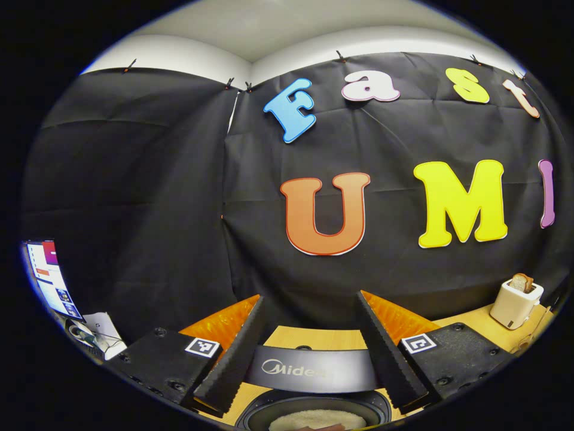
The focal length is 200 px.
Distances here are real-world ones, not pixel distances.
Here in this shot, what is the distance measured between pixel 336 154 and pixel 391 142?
19.7 cm

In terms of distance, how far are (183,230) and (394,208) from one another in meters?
0.73

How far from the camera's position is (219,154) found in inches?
30.07

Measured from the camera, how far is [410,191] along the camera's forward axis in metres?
0.47

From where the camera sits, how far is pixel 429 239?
43.2 cm

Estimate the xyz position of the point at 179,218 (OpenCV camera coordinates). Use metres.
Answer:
(-0.409, 0.010, 0.632)

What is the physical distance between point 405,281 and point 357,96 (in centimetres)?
74.8

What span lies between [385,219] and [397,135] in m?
0.32

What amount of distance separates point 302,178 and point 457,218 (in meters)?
0.53

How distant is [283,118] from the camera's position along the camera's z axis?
708 mm

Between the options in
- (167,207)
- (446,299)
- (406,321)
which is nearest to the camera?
(406,321)

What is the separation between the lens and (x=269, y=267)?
0.66 m

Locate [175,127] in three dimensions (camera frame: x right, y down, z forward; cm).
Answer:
(-47.9, -40.9, 60.9)

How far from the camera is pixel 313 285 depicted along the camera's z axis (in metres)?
0.59

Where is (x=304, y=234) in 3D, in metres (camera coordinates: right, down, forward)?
(0.056, 0.071, 0.624)

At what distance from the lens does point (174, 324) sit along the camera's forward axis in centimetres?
54.0

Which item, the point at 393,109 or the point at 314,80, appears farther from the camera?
the point at 314,80

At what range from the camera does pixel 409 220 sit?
46.9cm

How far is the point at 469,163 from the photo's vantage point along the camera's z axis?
1.134ft

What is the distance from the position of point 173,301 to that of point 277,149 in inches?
31.35

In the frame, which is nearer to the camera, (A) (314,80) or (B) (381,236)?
(B) (381,236)

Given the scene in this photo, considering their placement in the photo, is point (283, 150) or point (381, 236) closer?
point (381, 236)

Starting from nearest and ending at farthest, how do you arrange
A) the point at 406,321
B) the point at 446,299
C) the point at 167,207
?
the point at 406,321
the point at 446,299
the point at 167,207
